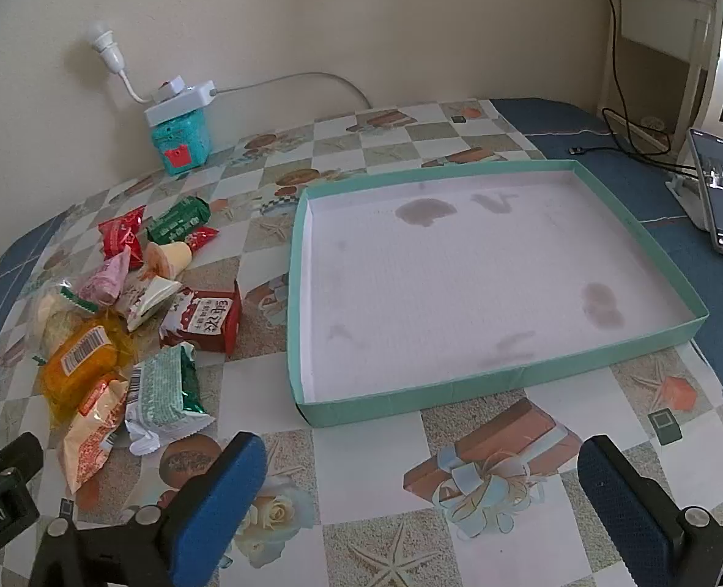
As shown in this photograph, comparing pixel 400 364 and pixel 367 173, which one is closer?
pixel 400 364

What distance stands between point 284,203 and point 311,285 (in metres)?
0.15

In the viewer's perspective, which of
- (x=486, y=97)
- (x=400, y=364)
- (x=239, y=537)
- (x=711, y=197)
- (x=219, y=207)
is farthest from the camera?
(x=486, y=97)

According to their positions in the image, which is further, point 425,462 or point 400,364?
point 400,364

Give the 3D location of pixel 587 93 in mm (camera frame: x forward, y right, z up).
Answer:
(567, 423, 412)

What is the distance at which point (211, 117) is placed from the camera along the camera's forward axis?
55.8cm

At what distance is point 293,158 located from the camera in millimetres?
491

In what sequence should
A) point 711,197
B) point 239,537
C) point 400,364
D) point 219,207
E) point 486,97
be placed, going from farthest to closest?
point 486,97 → point 219,207 → point 711,197 → point 400,364 → point 239,537

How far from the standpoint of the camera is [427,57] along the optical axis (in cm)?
53.4

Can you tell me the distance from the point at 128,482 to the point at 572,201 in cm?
46.8

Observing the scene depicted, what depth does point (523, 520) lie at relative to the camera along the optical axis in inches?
6.10

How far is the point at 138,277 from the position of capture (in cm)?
33.2

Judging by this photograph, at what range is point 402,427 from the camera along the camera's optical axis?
20.9cm

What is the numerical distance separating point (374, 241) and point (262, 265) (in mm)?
103

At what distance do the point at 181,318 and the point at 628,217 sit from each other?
39.2 cm

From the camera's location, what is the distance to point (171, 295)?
31.5 centimetres

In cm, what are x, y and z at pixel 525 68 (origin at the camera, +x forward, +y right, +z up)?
(54.5, 27.5, 41.7)

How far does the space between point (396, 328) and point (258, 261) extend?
155 mm

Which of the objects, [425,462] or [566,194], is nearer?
[425,462]

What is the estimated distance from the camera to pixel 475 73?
555mm

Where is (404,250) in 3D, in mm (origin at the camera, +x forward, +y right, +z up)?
(316, 35, 37)

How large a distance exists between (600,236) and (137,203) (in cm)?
61.9

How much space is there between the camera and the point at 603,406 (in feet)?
0.63
